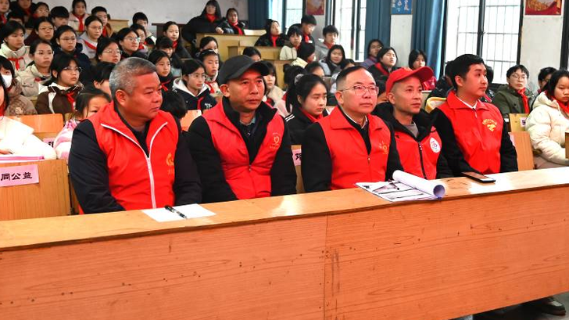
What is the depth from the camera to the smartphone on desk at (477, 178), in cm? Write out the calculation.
Opposite edges: (462, 173), (495, 181)
Actual size across the view ≈ 13.4 cm
Size in pixels = sqrt((495 - 462)^2 + (181 - 173)^2) = 34 px
Focal length ≈ 730 px
Depth = focal length * actual size / size in pixels = 730 * 13.4 / 34 = 287.7 cm
